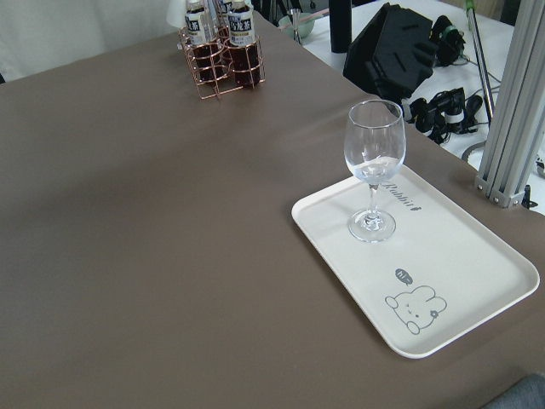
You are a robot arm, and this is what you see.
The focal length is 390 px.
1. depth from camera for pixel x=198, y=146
I'd estimate 854 millimeters.
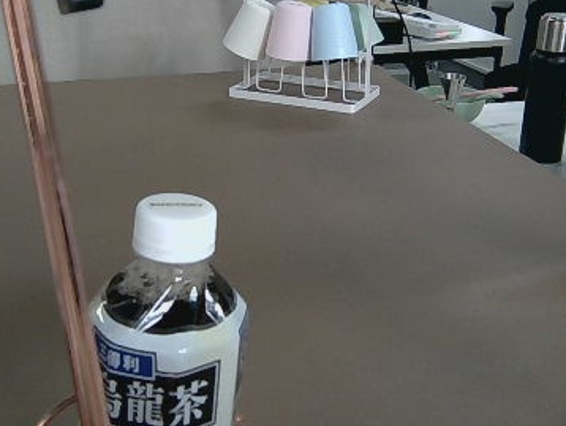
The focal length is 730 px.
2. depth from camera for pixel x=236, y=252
I'd estimate 720 millimeters.
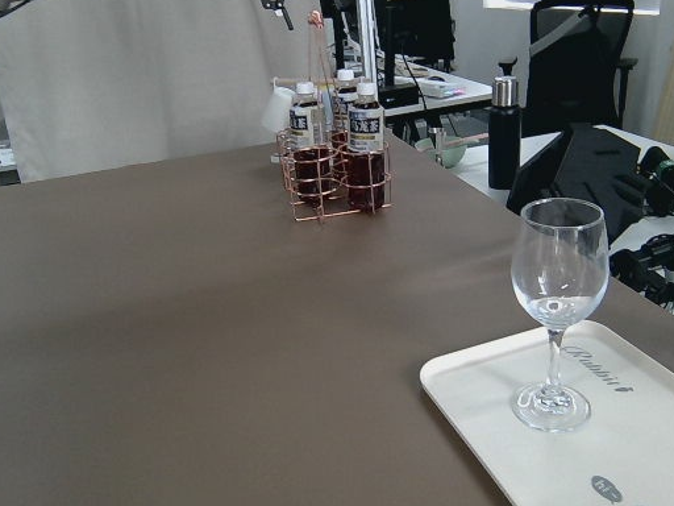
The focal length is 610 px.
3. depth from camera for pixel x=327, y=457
I'd estimate 582 millimeters.
